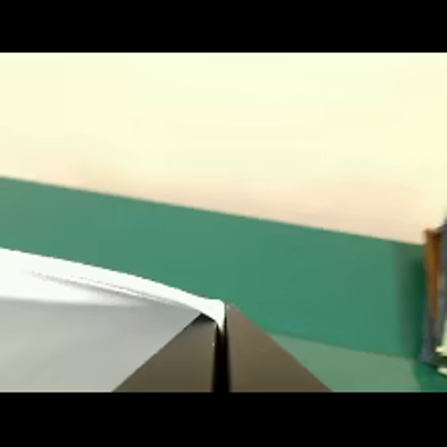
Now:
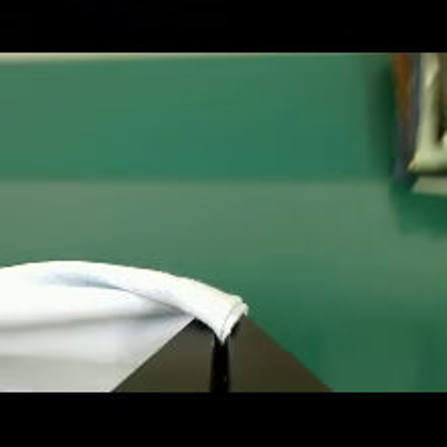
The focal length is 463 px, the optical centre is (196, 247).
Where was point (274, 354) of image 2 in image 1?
on the gripper
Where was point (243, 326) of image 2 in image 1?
on the gripper
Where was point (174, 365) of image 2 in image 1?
on the gripper
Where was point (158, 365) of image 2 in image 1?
on the gripper
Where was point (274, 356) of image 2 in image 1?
on the gripper
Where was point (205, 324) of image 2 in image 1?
on the gripper
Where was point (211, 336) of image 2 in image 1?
on the gripper
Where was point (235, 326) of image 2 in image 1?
on the gripper
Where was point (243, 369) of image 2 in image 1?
on the gripper
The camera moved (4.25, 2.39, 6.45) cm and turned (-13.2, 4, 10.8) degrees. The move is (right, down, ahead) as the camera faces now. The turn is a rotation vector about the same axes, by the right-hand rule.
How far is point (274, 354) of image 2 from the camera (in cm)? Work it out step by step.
Match in image 1: it moves with the camera, so can't triangulate
Depth ~ 12.4 cm
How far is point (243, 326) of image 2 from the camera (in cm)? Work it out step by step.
Match in image 1: it moves with the camera, so can't triangulate
Depth ~ 14.4 cm
